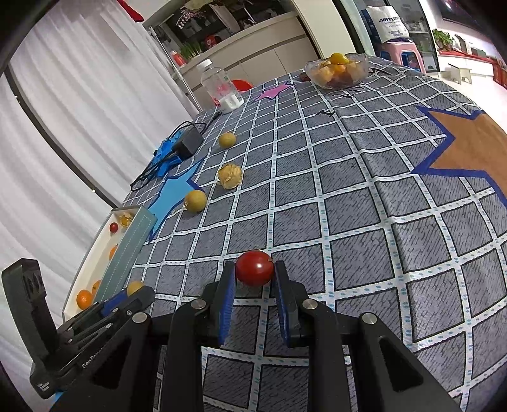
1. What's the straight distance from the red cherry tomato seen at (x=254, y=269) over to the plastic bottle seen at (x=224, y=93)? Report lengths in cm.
That's roughly 46.9 cm.
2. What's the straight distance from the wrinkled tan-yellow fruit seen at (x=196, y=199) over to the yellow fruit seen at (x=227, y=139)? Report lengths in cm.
That's roughly 12.8 cm.
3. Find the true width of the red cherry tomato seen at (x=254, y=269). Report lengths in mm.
Somewhere near 23 mm.
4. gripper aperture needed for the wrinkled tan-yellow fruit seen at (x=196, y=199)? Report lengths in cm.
I'd estimate 2.7 cm.
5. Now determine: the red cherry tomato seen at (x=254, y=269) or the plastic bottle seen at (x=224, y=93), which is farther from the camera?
The plastic bottle is more distant.
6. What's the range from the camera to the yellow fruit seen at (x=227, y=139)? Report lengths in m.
About 0.287 m from the camera.
